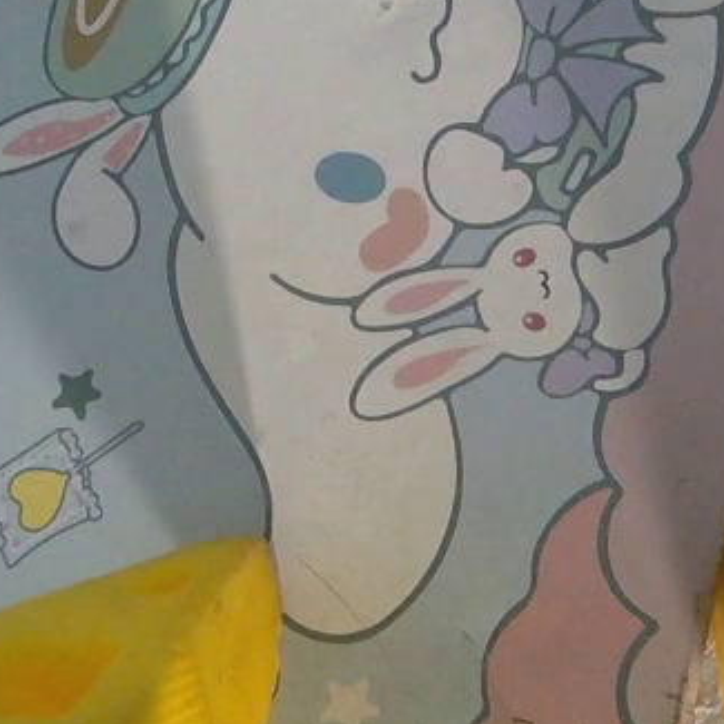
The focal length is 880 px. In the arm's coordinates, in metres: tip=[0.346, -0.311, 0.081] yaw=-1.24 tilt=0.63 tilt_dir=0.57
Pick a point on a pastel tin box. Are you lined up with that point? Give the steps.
Pastel tin box: at (422, 168)
Spot straight below the gripper: (478, 580)
Offset right in the picture ≈ -0.003 m
Offset up in the picture ≈ 0.041 m
Picture right, in the arm's axes = (cos(yaw), sin(yaw)) = (cos(-1.24), sin(-1.24)) = (0.325, -0.946)
Picture up, in the arm's axes = (-sin(yaw), cos(yaw)) = (0.946, 0.325)
Move = offset right · picture right + offset up · picture up = -0.003 · (0.325, -0.946) + 0.041 · (0.946, 0.325) = (0.038, 0.016) m
Target = tip + move = (0.346, -0.311) + (0.038, 0.016) = (0.384, -0.295) m
Length of the move = √(0.038² + 0.016²) = 0.041 m
Lined up (within 0.02 m)? 0.041 ≥ 0.02, so no
